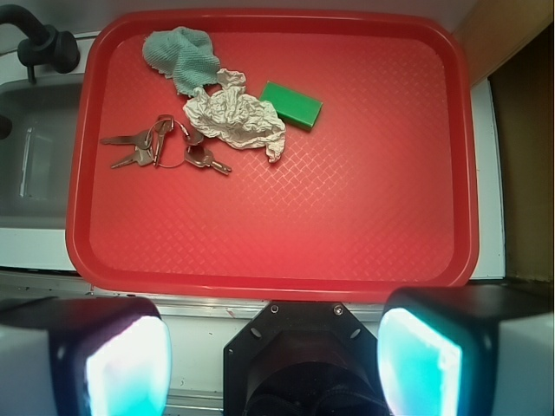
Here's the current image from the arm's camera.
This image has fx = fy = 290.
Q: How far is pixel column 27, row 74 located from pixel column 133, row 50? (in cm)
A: 14.3
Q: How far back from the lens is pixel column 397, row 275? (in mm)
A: 279
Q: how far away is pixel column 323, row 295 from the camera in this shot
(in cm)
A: 26.3
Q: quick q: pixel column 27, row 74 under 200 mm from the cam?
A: No
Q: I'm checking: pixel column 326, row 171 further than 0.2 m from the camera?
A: Yes
